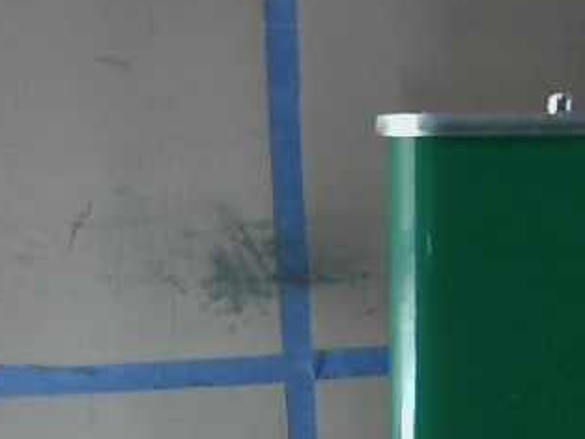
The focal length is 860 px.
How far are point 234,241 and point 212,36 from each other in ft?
0.220

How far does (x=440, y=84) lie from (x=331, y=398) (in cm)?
11.3

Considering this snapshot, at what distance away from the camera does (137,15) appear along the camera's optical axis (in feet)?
0.954

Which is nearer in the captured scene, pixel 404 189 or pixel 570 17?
pixel 404 189

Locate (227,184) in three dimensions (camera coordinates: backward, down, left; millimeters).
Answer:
(-294, -12, 22)

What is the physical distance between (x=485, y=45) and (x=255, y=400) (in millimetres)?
143

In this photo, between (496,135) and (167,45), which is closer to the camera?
(496,135)

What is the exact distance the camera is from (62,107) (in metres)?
0.295

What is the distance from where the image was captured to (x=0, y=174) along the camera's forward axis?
0.298 m

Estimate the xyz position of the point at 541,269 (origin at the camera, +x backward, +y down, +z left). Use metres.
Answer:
(-0.221, 0.013, -0.065)

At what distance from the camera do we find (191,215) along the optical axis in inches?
11.63

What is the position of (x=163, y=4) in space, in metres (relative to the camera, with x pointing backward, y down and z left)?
(-0.290, -0.068, 0.041)

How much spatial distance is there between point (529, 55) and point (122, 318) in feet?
0.534

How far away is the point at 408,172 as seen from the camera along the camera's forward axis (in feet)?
0.723

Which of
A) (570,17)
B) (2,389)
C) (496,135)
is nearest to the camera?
(496,135)

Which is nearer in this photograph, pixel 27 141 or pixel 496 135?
pixel 496 135

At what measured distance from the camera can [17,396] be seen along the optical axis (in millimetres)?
304

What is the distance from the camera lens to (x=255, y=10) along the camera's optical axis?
0.288 metres

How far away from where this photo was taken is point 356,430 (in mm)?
299

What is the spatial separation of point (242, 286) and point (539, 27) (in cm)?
13.1

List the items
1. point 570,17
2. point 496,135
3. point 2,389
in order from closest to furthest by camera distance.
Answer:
point 496,135 → point 570,17 → point 2,389

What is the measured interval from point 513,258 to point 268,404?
0.116 metres

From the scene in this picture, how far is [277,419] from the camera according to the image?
0.300 meters
